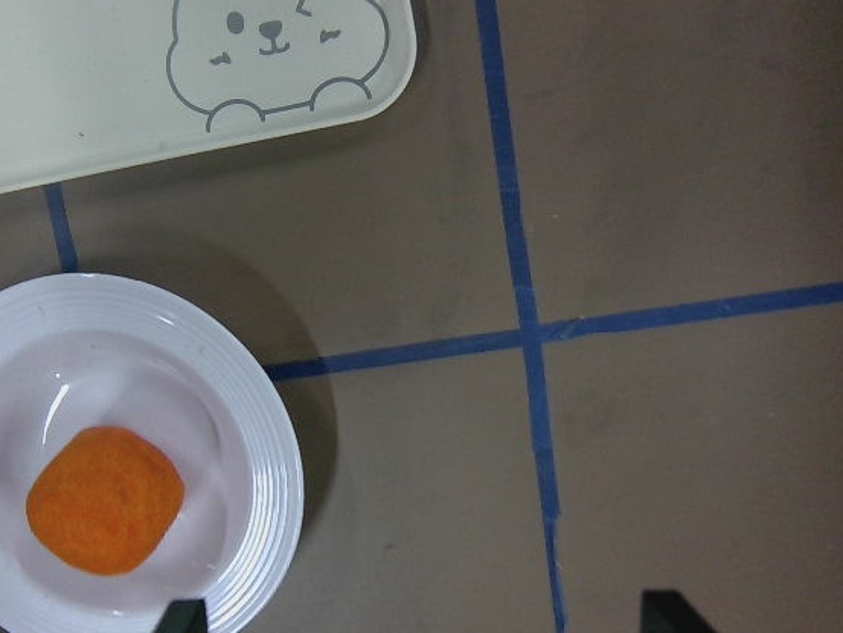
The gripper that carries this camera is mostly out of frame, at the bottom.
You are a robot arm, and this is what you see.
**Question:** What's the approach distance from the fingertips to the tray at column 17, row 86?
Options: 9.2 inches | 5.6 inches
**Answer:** 9.2 inches

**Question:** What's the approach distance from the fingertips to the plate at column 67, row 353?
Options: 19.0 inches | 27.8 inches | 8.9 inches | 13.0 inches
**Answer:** 8.9 inches

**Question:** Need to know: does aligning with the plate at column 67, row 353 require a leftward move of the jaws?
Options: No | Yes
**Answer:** Yes

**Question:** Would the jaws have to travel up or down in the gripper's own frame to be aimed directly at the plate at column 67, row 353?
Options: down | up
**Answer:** up

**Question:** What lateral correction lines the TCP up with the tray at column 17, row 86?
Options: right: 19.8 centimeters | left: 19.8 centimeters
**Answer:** left: 19.8 centimeters

